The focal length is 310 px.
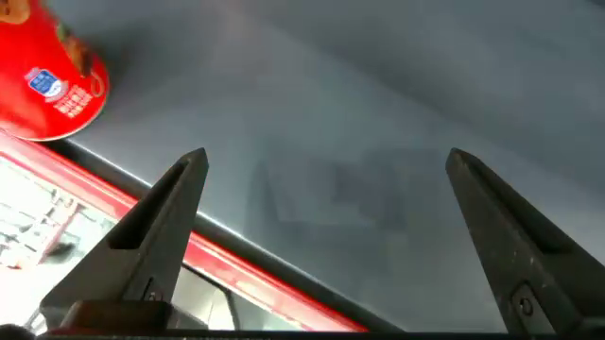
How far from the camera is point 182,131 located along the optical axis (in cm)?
19.2

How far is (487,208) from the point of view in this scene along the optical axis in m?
0.097

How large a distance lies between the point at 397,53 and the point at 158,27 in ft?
0.550

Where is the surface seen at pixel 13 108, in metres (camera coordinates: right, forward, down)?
(-0.139, 0.149, -0.031)

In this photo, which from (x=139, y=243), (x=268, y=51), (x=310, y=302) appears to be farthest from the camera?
(x=268, y=51)

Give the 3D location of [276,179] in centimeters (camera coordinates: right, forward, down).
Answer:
(-1.6, 19.0, 0.5)

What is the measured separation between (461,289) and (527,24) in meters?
0.210

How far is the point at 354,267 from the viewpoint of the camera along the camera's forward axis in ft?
0.590

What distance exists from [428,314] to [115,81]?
0.777 feet

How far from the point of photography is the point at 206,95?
200 mm

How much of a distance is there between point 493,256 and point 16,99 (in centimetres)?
20.8

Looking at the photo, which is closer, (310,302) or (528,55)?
(310,302)

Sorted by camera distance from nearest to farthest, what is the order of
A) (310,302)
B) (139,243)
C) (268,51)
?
(139,243) < (310,302) < (268,51)

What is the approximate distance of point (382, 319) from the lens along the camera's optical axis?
17.4cm

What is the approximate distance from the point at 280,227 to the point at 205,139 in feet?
0.233

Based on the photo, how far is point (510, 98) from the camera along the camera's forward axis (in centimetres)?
22.2

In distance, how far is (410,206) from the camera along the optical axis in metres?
0.193

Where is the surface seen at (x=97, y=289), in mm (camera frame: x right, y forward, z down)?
(-45, 67, 26)

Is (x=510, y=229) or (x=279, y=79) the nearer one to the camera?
(x=510, y=229)

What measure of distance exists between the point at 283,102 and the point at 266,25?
0.062m

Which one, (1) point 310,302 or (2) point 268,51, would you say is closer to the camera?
(1) point 310,302

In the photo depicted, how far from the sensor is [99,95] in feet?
0.606

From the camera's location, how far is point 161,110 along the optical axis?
0.195 m
